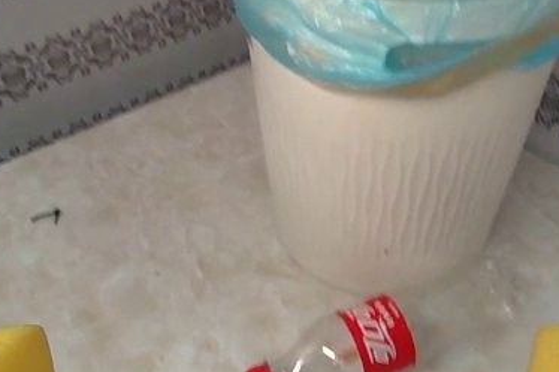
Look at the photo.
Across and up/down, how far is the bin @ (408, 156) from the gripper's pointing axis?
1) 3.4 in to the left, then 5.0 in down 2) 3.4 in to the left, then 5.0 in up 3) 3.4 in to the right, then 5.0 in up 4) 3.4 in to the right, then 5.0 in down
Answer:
4) 3.4 in to the right, then 5.0 in down
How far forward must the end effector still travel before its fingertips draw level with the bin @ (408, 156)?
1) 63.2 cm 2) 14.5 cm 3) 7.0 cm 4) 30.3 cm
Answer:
4) 30.3 cm
